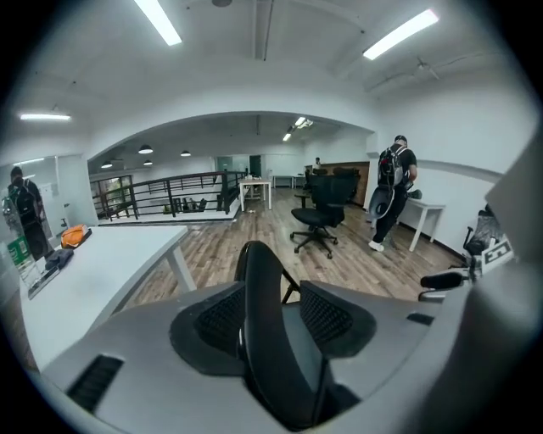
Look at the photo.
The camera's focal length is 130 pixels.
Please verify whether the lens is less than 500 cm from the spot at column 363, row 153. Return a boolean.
True
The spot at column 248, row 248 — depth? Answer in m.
Around 0.293 m
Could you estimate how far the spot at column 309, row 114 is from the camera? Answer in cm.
Around 210.7 cm
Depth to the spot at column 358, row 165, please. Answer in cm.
Around 330.9 cm
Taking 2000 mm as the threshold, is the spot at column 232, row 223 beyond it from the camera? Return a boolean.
True
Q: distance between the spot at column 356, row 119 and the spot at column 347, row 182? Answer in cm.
Around 215.5 cm
